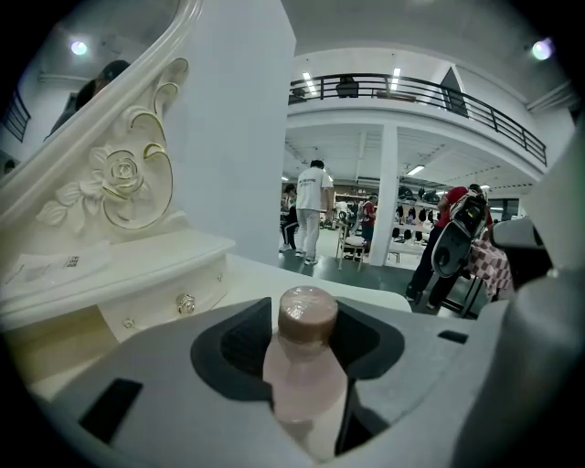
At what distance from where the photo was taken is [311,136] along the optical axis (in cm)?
258.5

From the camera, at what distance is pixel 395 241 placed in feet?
8.052

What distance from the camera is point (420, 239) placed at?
2.281 m

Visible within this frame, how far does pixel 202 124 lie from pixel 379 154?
3918mm

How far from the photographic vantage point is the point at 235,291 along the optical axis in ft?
0.691

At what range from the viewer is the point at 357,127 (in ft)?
6.277

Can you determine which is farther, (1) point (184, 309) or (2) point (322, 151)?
(2) point (322, 151)

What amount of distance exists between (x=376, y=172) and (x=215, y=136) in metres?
4.413

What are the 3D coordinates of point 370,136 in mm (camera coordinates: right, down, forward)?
(1486, -1863, 2148)

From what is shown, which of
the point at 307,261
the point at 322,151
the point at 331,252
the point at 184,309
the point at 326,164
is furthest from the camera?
the point at 326,164

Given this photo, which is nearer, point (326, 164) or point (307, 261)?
point (307, 261)

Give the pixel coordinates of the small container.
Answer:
[305, 366]

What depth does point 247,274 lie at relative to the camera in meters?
0.272

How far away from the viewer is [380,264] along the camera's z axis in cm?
206.6

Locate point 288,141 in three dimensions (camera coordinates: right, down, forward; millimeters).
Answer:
(-130, -2188, 2939)

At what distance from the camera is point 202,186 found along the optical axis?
0.855 ft

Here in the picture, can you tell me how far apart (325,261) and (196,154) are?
2.226 m

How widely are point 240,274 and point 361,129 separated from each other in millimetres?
2863

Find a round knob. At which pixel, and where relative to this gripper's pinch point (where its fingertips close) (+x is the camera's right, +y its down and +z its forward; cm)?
(186, 303), offset (-12.9, 2.7, 1.2)
